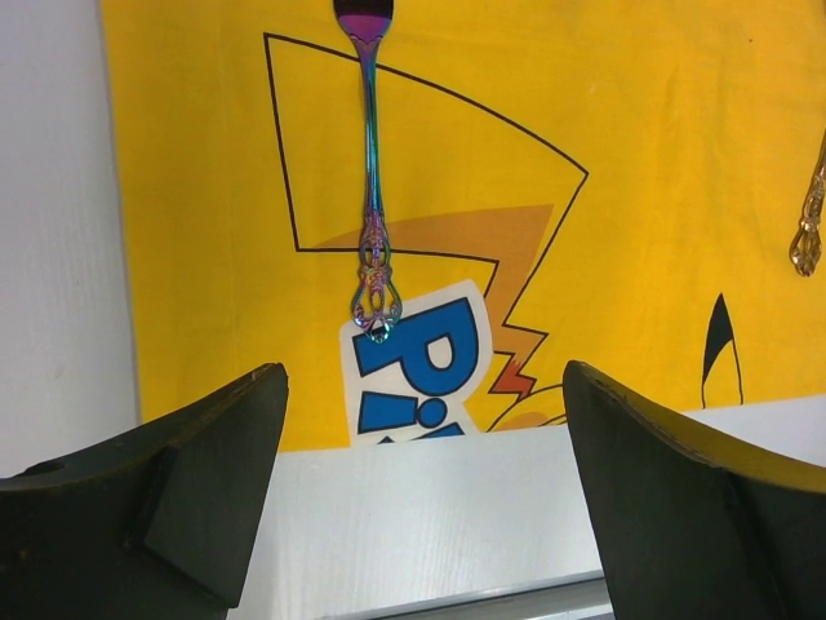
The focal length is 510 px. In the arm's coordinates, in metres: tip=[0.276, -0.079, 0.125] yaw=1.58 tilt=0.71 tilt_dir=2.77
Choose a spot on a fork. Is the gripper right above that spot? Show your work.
Fork: pixel (365, 20)
Where the gripper would land: (359, 305)
Gap right in the picture: about 0.006 m
Gap up in the picture: about 0.128 m
Picture right, in the arm's axes = (cos(yaw), sin(yaw)) = (cos(1.58), sin(1.58)) = (-0.009, 1.000)
Picture up, in the arm's axes = (-sin(yaw), cos(yaw)) = (-1.000, -0.009)
Move = gap right * picture right + gap up * picture up = 0.006 * (-0.009, 1.000) + 0.128 * (-1.000, -0.009) = (-0.128, 0.005) m
New position = tip + move = (0.276, -0.079) + (-0.128, 0.005) = (0.148, -0.074) m
Distance to move = sqrt((-0.128)^2 + 0.005^2) = 0.128 m
Lined up (within 0.02 m)? 0.128 >= 0.02, so no
